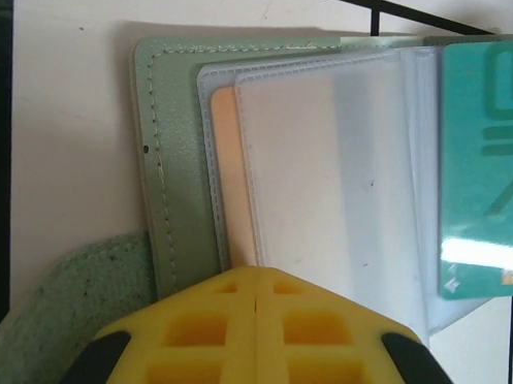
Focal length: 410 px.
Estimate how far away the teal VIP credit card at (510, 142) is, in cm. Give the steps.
True span: about 8.3 cm
Endpoints: (510, 42), (510, 294)
Apparent span = 294 - 42 = 252 px
Distance = focal length * true span / apparent span = 410 * 8.3 / 252 = 13.5 cm
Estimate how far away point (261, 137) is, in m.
0.096
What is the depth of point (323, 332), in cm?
7.3
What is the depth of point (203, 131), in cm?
9.0
